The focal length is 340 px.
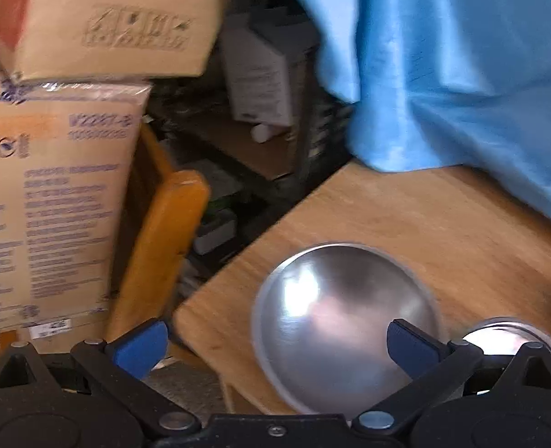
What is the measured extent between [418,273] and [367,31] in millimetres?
224

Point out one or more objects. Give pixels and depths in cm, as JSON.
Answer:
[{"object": "wooden chair", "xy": [164, 245], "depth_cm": 32.0}, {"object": "steel bowl", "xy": [337, 323], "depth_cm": 21.6}, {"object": "wooden table", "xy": [433, 222], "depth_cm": 33.7}]

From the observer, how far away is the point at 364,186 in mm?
364

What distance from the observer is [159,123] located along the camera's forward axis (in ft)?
1.682

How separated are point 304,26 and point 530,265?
16.20 inches

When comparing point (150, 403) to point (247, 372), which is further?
point (247, 372)

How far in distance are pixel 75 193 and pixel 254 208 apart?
23.80 inches

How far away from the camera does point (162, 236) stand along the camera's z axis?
0.311 metres

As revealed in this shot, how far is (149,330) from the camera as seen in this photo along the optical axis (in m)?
0.116

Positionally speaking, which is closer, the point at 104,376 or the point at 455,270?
the point at 104,376

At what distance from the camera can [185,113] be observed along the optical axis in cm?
49.4

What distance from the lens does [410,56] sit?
322mm

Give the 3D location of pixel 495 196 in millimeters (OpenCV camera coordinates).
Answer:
(290, -40, 383)

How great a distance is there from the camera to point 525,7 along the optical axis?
0.231 m

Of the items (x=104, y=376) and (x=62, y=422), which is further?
(x=104, y=376)

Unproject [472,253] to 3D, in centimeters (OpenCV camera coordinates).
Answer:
(20.6, 2.8, 31.4)

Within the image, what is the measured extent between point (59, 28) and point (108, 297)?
1.014 ft

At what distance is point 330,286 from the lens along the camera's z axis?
0.227m
